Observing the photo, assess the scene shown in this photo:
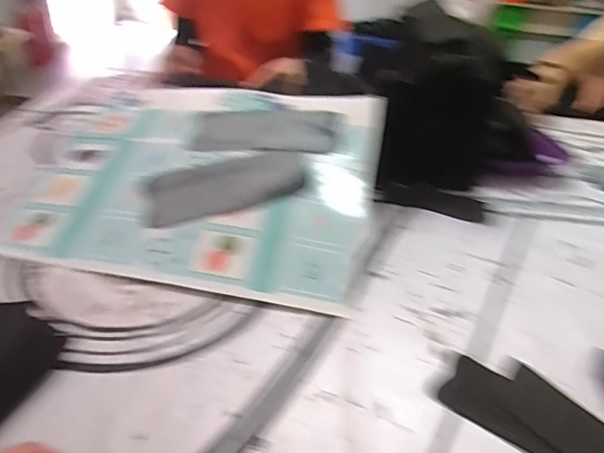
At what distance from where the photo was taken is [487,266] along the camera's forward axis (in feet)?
2.106

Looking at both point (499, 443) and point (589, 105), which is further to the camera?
point (589, 105)

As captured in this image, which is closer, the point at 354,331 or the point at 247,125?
the point at 354,331

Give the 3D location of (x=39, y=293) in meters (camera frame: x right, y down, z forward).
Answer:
(-0.304, 0.078, 0.532)

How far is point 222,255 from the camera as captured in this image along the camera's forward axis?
0.575 m

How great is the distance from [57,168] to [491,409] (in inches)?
25.80

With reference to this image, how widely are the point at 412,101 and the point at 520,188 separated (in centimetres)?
28.1

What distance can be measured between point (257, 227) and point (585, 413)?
1.357ft

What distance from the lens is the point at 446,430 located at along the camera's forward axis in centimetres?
43.4

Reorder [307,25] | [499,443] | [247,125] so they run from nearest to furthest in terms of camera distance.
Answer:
[499,443] < [247,125] < [307,25]

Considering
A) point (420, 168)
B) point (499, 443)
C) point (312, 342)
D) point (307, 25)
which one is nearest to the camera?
point (499, 443)

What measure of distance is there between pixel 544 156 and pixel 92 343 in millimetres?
838

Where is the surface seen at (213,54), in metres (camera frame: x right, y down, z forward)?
(-0.271, -0.531, 1.415)

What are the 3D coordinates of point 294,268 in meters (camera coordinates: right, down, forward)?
(-0.010, 0.052, 0.563)

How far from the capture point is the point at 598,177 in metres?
0.883

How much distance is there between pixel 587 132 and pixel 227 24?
982 millimetres

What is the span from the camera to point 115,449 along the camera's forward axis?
0.393 meters

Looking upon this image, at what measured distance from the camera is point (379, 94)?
29.53 inches

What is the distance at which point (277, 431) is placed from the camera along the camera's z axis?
42.1 cm

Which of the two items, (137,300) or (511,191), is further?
(511,191)

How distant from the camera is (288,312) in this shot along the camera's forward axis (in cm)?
53.3

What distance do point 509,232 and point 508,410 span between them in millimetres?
326

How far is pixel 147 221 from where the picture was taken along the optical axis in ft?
1.979
